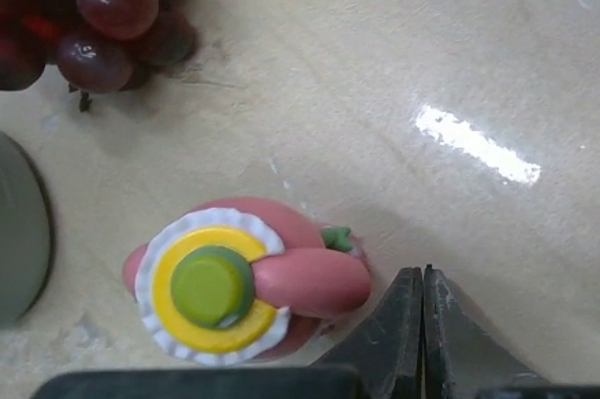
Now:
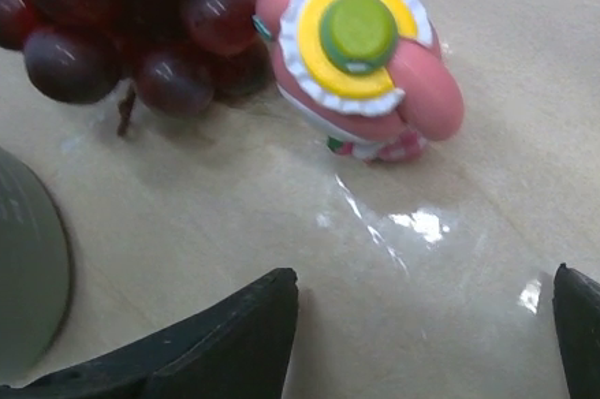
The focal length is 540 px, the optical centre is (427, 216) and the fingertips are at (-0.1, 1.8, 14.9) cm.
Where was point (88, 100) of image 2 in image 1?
[18, 87]
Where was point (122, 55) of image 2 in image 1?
[47, 38]
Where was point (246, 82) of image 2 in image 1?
[167, 54]
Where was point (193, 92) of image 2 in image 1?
[106, 72]
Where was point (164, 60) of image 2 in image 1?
[77, 43]
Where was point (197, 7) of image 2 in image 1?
out of view
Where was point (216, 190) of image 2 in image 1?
[160, 155]
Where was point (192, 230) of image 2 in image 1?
[141, 192]
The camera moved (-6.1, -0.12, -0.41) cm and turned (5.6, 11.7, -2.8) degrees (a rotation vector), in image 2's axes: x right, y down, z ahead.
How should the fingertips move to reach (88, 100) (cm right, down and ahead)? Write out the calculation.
Same point in image 1: (18, 87)
Lens distortion: small
Without the rotation = (18, 87) rotated by (-5.6, -11.7, 2.8) degrees = (-170, 95)
Shift in x = -170 - 88 = -258 px
Pixels from centre = -170 - 427 = -597 px
Depth = (focal length * move right - pixels from centre * move ahead) / shift = (540 * (-6.1) - (-597) * (-0.41)) / (-258) = (-3294 - 244.77) / (-258) = -3538.77 / (-258) = 13.7 cm
Right of the camera: about -8.8 cm
Down from the camera: about -3.0 cm
Offset = (right, down, depth) - fingertips = (-8.8, -3.0, 13.7) - (-0.1, 1.8, 14.9) = (-8.7, -4.8, -1.2) cm
Would closing now pinch that exact spot? no
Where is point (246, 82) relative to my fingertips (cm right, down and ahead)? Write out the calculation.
Same point in image 1: (167, 54)
Lens distortion: small
Without the rotation = (167, 54) rotated by (-5.6, -11.7, 2.8) degrees = (32, 77)
Shift in x = 32 - 246 = -214 px
Pixels from centre = 32 - 427 = -395 px
Depth = (focal length * move right - pixels from centre * move ahead) / shift = (540 * (-6.1) - (-395) * (-0.41)) / (-214) = (-3294 - 161.95) / (-214) = -3455.95 / (-214) = 16.1 cm
Right of the camera = (x - centre x) * depth / focal length = (246 - 427) * 16.1 / 540 = -5.4 cm
Down from the camera = (y - centre y) * depth / focal length = (82 - 216) * 16.1 / 540 = -4.0 cm
Offset = (right, down, depth) - fingertips = (-5.4, -4.0, 16.1) - (-0.1, 1.8, 14.9) = (-5.3, -5.8, 1.2) cm
Would closing now pinch that exact spot? no
